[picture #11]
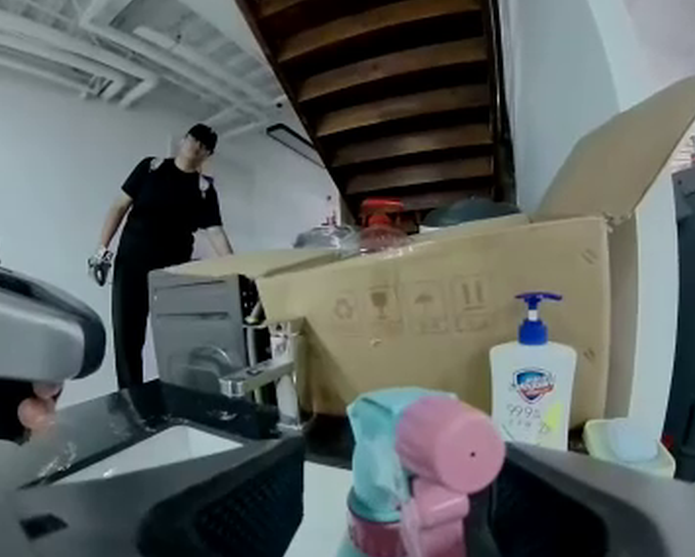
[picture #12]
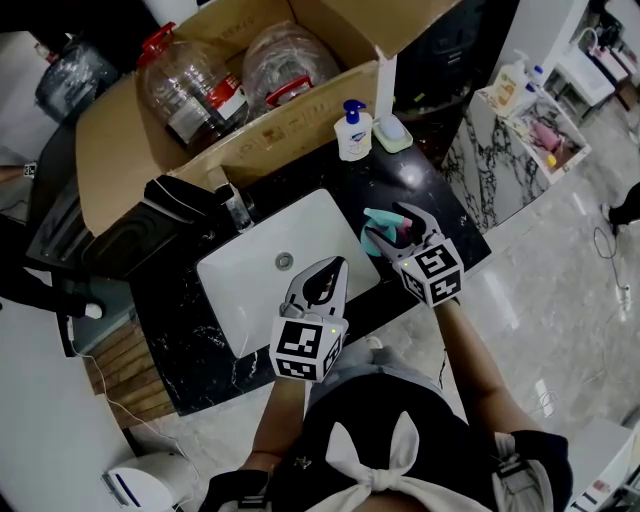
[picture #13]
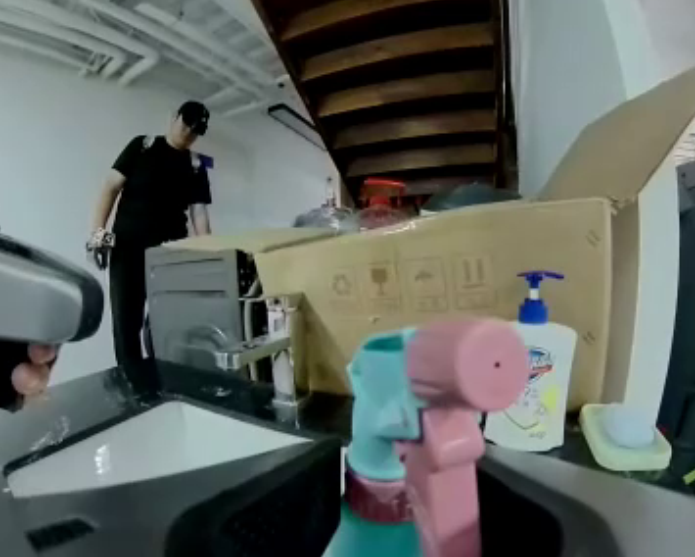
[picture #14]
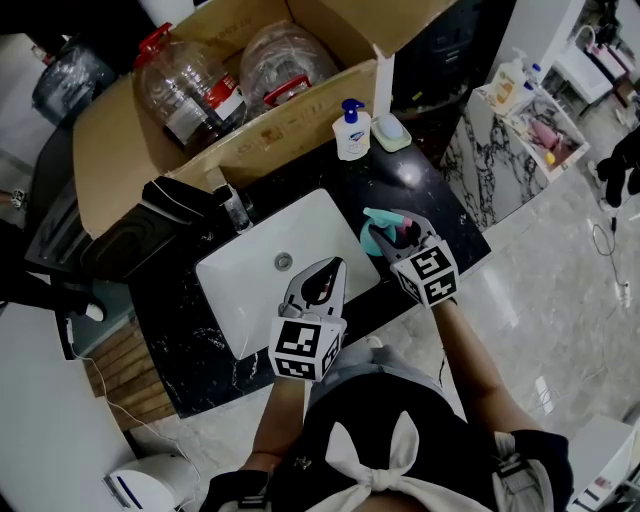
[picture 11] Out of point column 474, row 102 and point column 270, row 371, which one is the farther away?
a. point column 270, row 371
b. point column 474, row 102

b

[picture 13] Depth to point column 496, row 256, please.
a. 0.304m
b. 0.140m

a

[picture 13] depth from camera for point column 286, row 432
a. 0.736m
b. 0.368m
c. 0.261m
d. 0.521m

b

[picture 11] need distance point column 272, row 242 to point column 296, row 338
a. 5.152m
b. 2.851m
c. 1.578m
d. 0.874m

b

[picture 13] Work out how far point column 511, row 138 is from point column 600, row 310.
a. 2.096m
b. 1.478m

a

